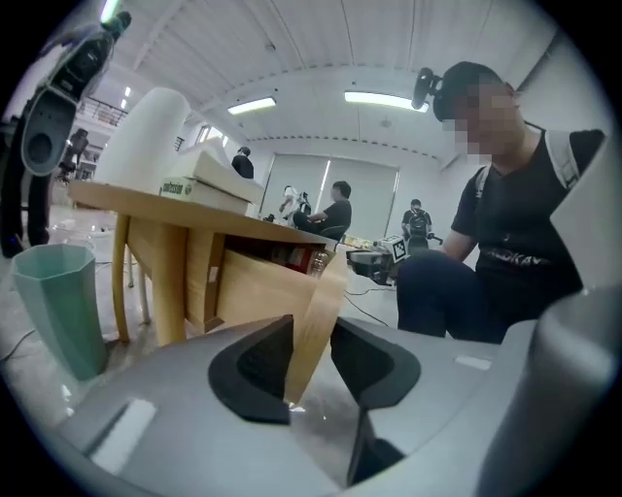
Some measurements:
At what distance from the camera does point [388, 188] appear? Looks like 3.19 metres.
Where along the depth axis is point [274, 208], counting from the camera? Estimated at 4.15 metres.
distance from camera to point [352, 133]? That's 2.82 metres.
In this image, is point [335, 190] over 1.2 metres away from the camera? yep
Depth of point [323, 180] from the viewer? The camera is 3.66 metres from point [323, 180].
depth from camera for point [300, 146] 3.64 metres or so.
What is the true 3D distance from point [255, 150] to point [352, 133]? Roughly 3.04 metres.
Length of the straight line joining point [274, 208] and point [388, 188]? The distance is about 3.10 metres.
